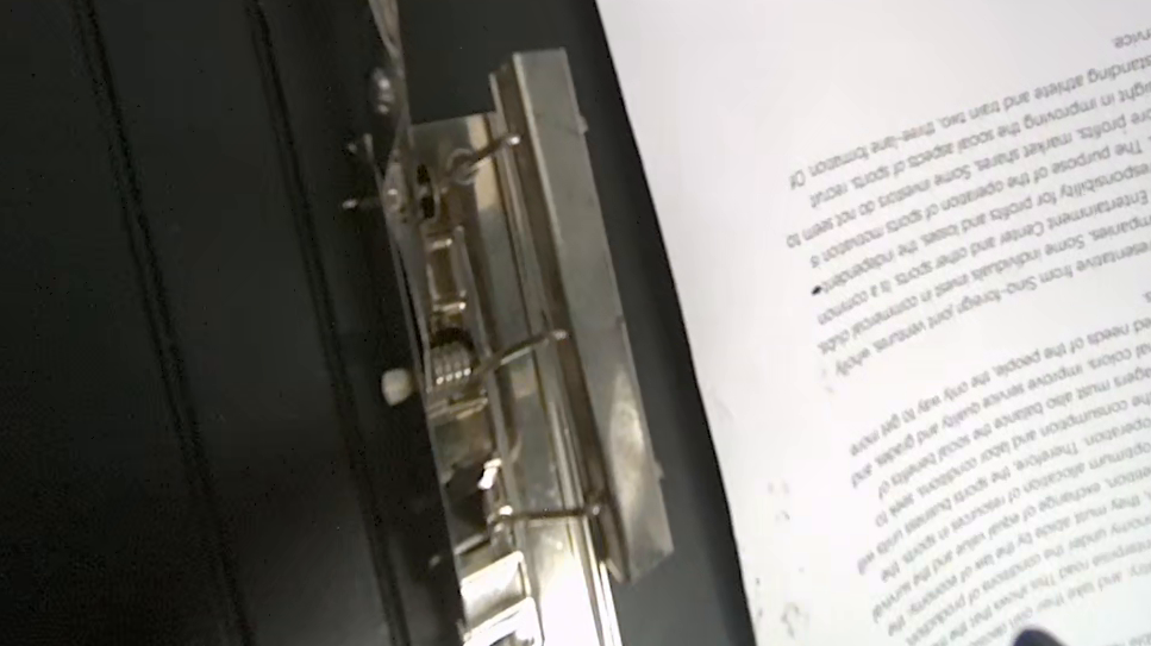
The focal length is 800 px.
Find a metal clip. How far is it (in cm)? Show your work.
Position in the image: (487, 204)
Opposite edges: (408, 329), (615, 285)
Size in the image = √((615 − 408)² + (329 − 285)²) = 212 px
Actual size ≈ 3.1 cm
Distance = focal length × actual size / size in the image = 800 × 3.1 / 212 = 11.7 cm
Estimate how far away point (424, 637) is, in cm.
11.7
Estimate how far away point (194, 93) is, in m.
0.104
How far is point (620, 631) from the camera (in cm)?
13.7
